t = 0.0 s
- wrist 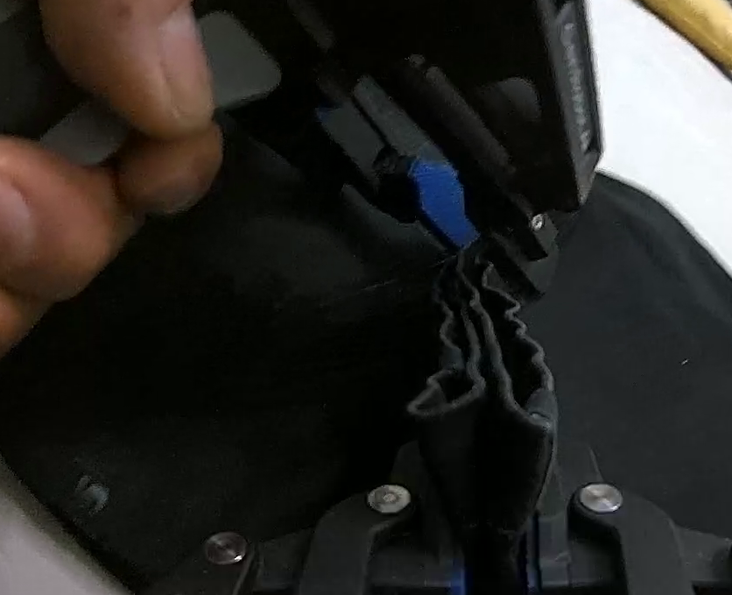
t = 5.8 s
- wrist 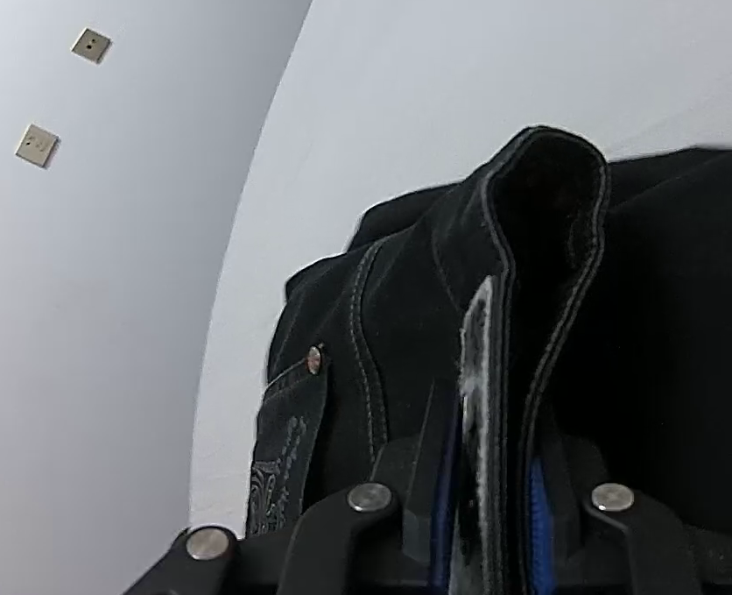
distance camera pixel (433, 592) 7.0 cm
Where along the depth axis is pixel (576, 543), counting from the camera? 7.2 cm
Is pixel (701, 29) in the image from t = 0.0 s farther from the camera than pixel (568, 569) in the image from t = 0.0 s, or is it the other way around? pixel (701, 29) in the image from t = 0.0 s
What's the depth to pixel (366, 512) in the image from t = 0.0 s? 8.4 cm
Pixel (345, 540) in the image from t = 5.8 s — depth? 7.5 cm
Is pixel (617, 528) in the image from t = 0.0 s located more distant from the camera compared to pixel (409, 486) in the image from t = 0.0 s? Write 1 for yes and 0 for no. 0
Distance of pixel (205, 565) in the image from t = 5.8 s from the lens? 7.1 cm
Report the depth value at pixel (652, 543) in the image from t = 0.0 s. 6.6 cm
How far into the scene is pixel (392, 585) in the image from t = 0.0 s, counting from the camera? 7.3 cm
